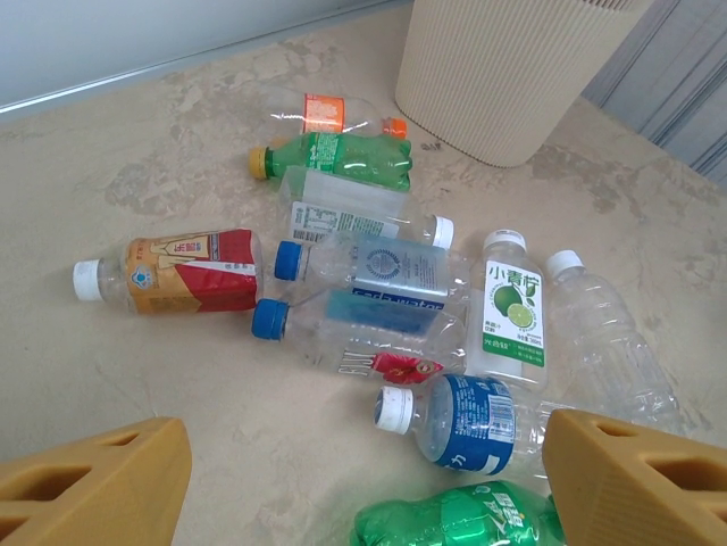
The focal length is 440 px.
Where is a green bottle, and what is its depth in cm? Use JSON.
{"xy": [375, 159], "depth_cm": 42.5}
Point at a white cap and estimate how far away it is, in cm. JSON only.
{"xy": [394, 403], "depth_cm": 30.3}
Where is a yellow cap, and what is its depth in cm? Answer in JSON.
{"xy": [256, 158], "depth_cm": 43.3}
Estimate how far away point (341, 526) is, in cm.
29.6
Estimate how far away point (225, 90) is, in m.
0.53
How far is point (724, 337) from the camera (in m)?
0.46
